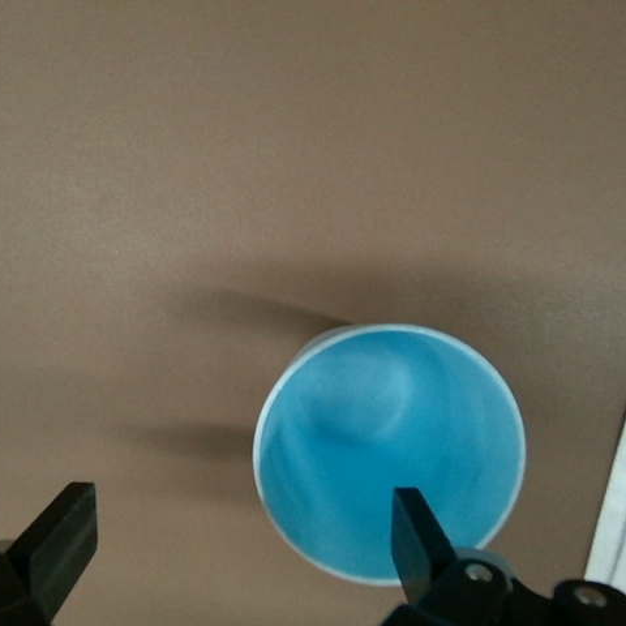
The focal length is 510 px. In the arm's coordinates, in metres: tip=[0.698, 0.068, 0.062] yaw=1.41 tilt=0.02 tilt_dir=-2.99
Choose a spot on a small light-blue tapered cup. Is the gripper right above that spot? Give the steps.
Small light-blue tapered cup: at (384, 407)
Where the gripper would land: (255, 446)
Offset right in the picture ≈ 0.058 m
Offset up in the picture ≈ 0.017 m
Picture right, in the arm's axes = (cos(yaw), sin(yaw)) = (cos(1.41), sin(1.41)) = (0.160, 0.987)
Picture up, in the arm's axes = (-sin(yaw), cos(yaw)) = (-0.987, 0.160)
Move = offset right × picture right + offset up × picture up = 0.058 × (0.160, 0.987) + 0.017 × (-0.987, 0.160) = (-0.007, 0.060) m
New position = tip + move = (0.698, 0.068) + (-0.007, 0.060) = (0.691, 0.128) m
Length of the move = √((-0.007)² + 0.060²) = 0.060 m
Lined up (within 0.02 m)? 0.060 ≥ 0.02, so no
